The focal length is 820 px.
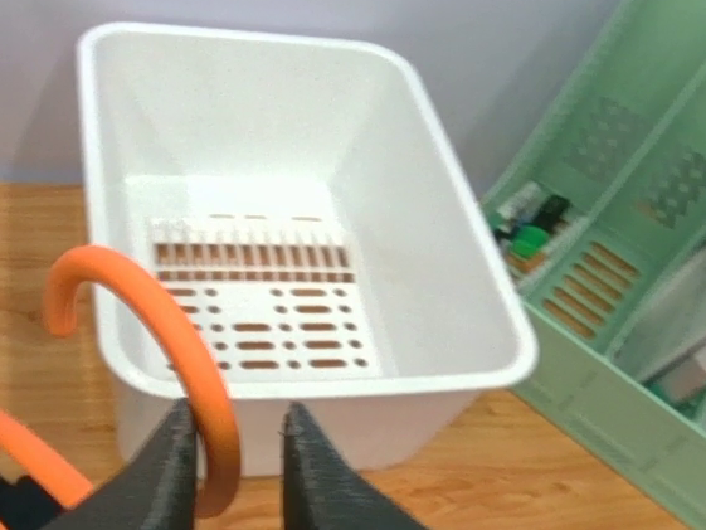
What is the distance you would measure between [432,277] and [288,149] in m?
0.208

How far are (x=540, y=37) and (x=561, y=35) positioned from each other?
0.022m

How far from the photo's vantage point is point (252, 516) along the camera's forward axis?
581 millimetres

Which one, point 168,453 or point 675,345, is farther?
point 675,345

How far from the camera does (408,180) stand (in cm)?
68.7

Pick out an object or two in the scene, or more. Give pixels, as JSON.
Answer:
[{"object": "loose orange plastic hanger", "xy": [181, 356]}]

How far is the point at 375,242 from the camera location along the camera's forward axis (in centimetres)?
72.8

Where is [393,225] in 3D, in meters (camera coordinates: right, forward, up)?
(0.031, 0.703, 0.032)

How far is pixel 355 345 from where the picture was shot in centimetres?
68.7

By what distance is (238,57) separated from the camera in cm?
68.4

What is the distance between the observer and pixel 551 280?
837 mm

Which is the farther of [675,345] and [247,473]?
[675,345]

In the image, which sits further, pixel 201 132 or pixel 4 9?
pixel 201 132

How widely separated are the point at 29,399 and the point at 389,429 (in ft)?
0.883

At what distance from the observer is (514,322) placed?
1.808 feet

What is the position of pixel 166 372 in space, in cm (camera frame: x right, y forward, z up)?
(-14.4, 61.2, -8.2)

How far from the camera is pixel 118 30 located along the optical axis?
633 mm

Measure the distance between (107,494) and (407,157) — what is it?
24.15 inches
